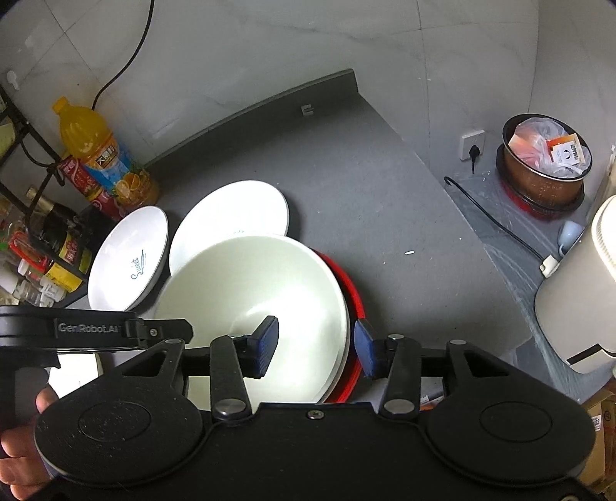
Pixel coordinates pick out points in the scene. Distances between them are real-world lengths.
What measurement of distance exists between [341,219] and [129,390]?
0.972 feet

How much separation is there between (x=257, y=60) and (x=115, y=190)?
0.334 m

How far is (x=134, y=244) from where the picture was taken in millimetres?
416

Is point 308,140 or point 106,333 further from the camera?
point 308,140

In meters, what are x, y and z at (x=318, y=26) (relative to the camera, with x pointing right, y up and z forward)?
(0.002, 0.382, 0.362)

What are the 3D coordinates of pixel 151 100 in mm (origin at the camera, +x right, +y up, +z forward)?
(-291, 271, 382)

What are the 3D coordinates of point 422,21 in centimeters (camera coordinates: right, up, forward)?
(19.8, 44.1, 37.3)

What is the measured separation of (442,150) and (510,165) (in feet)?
0.712

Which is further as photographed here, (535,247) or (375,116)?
(535,247)

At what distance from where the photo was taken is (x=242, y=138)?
487mm

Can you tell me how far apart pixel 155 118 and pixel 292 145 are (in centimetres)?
26.4

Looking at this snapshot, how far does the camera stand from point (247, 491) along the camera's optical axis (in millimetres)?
33

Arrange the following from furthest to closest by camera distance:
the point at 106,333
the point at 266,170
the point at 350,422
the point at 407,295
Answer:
1. the point at 266,170
2. the point at 407,295
3. the point at 106,333
4. the point at 350,422

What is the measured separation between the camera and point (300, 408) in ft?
0.187

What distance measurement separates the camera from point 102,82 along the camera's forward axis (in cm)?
31.1

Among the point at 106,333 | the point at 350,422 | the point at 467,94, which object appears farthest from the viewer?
the point at 467,94

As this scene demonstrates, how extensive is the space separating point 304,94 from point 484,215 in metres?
0.439

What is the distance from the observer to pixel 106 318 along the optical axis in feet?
0.385

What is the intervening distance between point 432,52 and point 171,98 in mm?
507

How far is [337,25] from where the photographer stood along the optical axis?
366 millimetres

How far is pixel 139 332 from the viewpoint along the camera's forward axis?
0.128 meters

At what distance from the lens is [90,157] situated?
33.3 cm

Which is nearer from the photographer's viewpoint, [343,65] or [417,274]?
[417,274]
